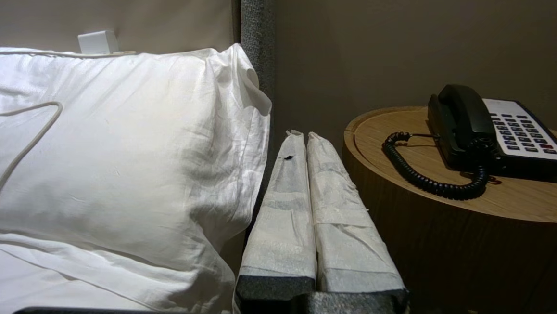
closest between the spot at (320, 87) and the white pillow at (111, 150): white pillow at (111, 150)
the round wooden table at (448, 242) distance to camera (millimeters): 392
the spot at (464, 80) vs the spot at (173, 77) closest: spot at (173, 77)
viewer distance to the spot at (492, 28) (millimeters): 699
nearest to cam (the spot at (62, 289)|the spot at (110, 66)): spot at (62, 289)
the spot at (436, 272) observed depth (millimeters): 421
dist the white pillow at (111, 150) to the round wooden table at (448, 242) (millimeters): 415
